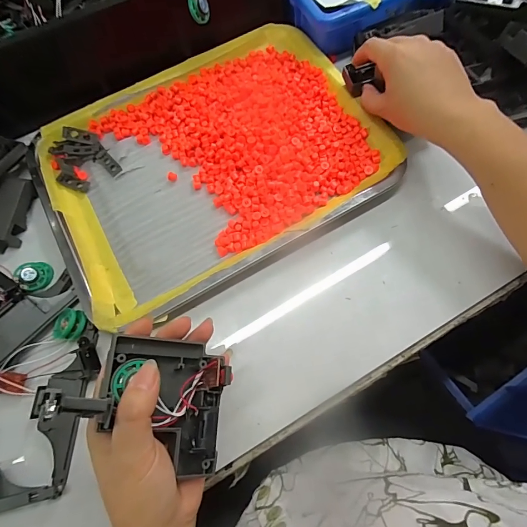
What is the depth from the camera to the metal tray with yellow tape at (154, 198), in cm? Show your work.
Opposite edges: (73, 284), (396, 134)
Physical size parallel to the image plane ≈ 37.9 cm
Size in the image = √((396 − 73)² + (284 − 134)²) = 356 px
Focal length ≈ 350 px
Distance from the camera = focal length × physical size / size in the image = 350 × 37.9 / 356 = 37.3 cm
